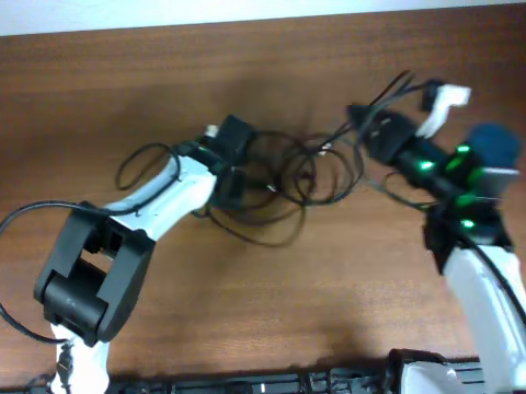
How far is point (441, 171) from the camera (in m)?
0.63
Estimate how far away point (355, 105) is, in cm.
70.0
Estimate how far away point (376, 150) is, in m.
0.64
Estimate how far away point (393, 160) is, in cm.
65.7
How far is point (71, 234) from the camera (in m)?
0.50
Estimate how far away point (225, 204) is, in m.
0.84
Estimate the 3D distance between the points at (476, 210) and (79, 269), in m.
0.47
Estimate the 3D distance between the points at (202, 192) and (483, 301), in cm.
33.0
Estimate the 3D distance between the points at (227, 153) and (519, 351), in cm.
42.6
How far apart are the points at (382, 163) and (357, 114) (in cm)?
10.0
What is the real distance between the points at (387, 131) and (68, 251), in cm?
43.8
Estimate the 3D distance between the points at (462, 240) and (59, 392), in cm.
53.6
